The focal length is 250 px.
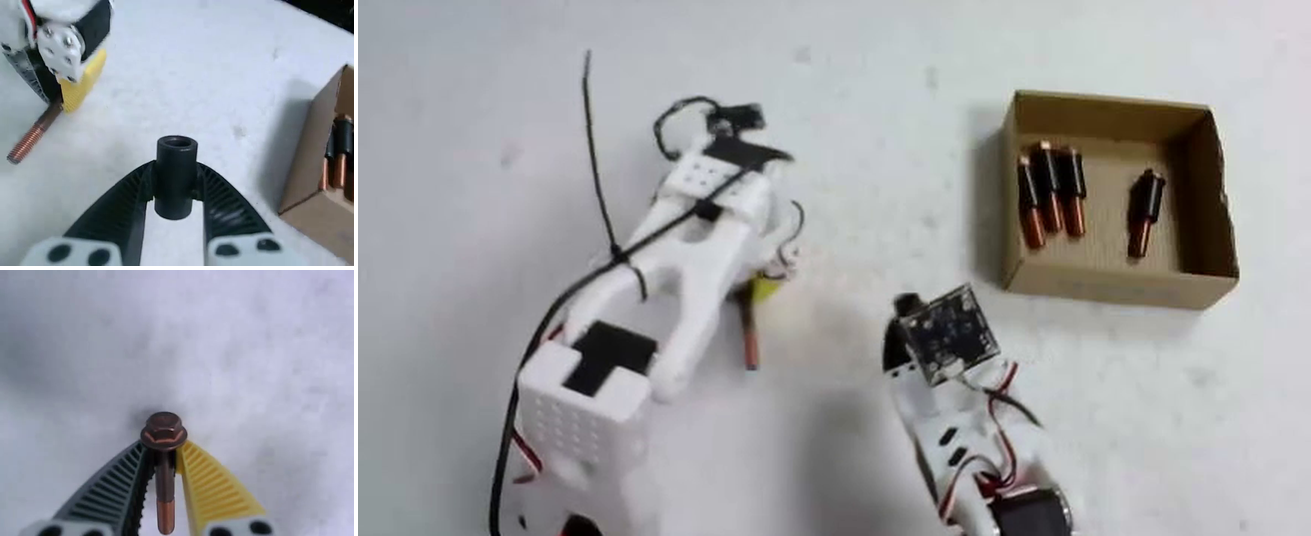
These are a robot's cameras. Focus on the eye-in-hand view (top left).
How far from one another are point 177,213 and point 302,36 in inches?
12.98

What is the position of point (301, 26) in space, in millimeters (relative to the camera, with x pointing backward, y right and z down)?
(-362, 183, -148)

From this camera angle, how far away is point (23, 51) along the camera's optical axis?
15.5 centimetres

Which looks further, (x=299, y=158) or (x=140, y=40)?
(x=140, y=40)

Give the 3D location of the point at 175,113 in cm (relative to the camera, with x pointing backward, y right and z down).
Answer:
(-23.8, 0.1, -1.5)

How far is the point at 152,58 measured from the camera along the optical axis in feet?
0.907

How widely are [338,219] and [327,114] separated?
8.2cm

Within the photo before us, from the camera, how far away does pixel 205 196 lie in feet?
0.342

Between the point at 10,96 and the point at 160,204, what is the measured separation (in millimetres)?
174

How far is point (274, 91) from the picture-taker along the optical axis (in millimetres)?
277

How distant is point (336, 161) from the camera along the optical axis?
196mm

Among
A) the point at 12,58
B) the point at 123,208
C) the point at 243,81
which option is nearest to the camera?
the point at 123,208

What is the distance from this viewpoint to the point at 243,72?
11.33 inches

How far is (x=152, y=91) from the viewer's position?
24.9cm

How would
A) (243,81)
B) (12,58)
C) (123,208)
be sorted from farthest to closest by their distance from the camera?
(243,81) → (12,58) → (123,208)

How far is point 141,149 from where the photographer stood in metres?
0.208

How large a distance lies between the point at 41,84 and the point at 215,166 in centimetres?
14.6

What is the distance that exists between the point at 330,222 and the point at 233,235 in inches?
4.24

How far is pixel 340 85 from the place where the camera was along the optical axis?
207 mm

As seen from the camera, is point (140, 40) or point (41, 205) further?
point (140, 40)

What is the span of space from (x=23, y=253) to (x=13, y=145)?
3.13 inches

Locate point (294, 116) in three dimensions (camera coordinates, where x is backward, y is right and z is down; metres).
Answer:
(-0.259, 0.123, -0.013)

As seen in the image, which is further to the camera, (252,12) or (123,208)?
(252,12)
